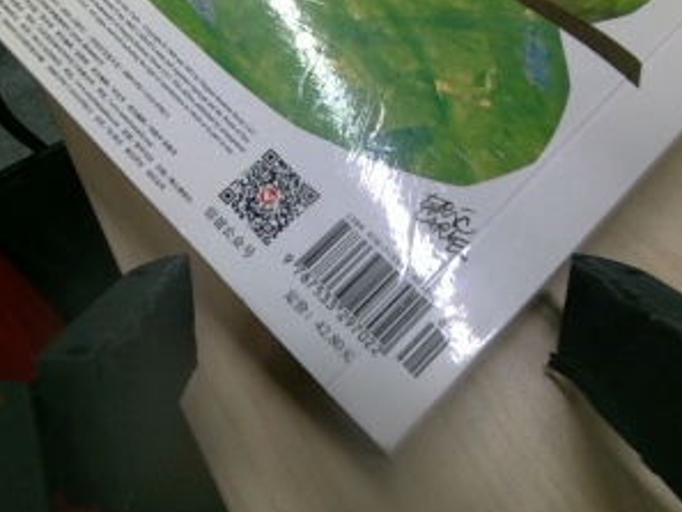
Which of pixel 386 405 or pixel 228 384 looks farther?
pixel 228 384

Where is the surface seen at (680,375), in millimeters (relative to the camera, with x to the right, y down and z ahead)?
(43, 15, 64)

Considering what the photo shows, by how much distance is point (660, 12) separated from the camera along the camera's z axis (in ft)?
0.361

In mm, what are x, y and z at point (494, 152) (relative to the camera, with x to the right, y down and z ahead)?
(32, -21, 103)

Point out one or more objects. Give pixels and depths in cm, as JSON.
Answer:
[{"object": "book", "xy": [398, 104], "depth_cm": 10.5}]

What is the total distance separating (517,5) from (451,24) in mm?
16

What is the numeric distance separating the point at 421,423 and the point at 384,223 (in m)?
0.039

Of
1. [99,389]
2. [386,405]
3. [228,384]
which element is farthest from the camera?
[228,384]

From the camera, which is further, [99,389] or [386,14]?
[386,14]

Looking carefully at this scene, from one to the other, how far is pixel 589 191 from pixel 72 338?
97mm

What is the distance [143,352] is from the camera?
0.073 meters

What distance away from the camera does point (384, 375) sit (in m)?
0.094

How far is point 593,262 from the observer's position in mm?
84

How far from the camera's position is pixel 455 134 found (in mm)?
104

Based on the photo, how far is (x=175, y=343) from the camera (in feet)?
0.282

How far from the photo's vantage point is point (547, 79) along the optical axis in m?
0.107

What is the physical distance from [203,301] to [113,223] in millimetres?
45

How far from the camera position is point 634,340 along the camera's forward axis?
0.072 m
